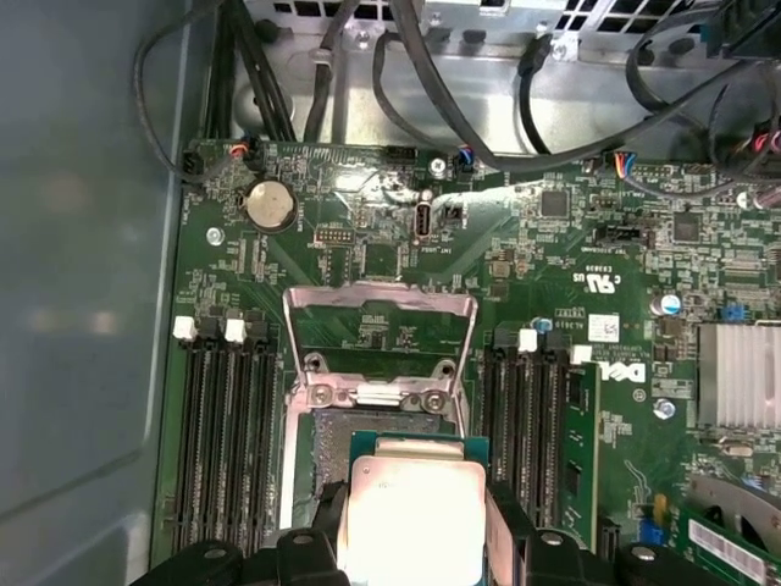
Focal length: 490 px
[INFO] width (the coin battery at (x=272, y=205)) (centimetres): 2
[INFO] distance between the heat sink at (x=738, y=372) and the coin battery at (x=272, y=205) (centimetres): 20
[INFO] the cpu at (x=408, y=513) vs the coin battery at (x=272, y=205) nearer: cpu
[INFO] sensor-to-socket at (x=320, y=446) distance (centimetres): 20
